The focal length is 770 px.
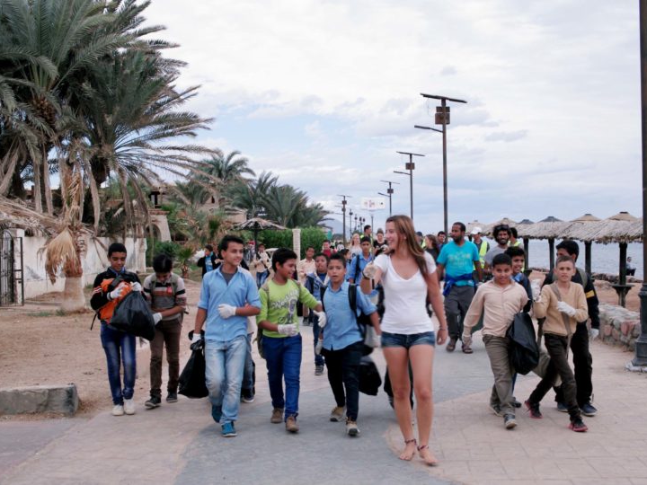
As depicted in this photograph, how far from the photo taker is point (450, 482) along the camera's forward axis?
206 inches

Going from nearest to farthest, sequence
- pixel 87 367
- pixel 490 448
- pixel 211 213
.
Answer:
pixel 490 448 → pixel 87 367 → pixel 211 213

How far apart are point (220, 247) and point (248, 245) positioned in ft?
73.3

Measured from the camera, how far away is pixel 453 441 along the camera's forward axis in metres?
6.29

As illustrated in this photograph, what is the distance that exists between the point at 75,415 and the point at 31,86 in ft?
60.2

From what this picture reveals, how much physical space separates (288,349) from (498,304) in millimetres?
1918

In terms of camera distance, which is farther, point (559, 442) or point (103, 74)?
point (103, 74)

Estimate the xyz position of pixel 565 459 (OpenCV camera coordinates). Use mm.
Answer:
(1788, 1602, 5681)

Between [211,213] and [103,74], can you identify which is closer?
[103,74]

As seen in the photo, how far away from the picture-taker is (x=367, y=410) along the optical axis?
750cm

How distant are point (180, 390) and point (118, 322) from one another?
0.85 meters

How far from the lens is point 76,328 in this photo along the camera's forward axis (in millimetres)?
14218

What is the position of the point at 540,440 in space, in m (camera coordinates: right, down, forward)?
(1.76, 1.61, 6.24)

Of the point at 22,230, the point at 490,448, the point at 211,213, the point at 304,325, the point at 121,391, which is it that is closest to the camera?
the point at 490,448

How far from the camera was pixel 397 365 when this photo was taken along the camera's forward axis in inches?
222

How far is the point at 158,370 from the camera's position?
25.6ft

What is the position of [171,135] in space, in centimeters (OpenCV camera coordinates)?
(-515, -363, 2590)

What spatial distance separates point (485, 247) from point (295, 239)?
25744 mm

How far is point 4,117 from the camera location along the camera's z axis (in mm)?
24710

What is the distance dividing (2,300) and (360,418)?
1469cm

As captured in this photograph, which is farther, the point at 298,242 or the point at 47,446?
the point at 298,242

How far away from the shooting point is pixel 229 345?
260 inches

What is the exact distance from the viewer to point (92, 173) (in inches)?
977
